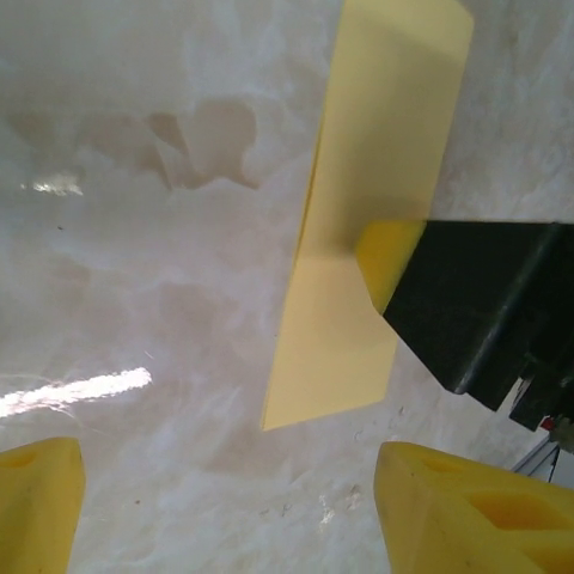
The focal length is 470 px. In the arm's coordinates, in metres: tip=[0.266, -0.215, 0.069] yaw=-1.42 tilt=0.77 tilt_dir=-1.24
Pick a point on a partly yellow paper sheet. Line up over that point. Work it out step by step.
Partly yellow paper sheet: at (400, 48)
Where the gripper would land: (92, 364)
Error right in the picture ≈ 0.143 m
Error up in the picture ≈ 0.096 m
Picture right, in the arm's axes = (cos(yaw), sin(yaw)) = (cos(-1.42), sin(-1.42)) = (0.150, -0.989)
Picture up, in the arm's axes = (-sin(yaw), cos(yaw)) = (0.989, 0.150)
Move = error right × picture right + error up × picture up = 0.143 × (0.150, -0.989) + 0.096 × (0.989, 0.150) = (0.116, -0.127) m
Goal = tip + move = (0.266, -0.215) + (0.116, -0.127) = (0.382, -0.342) m
Distance to move = √(0.116² + (-0.127)²) = 0.172 m
Lined up before the move (within 0.02 m)? 0.172 ≥ 0.02, so no
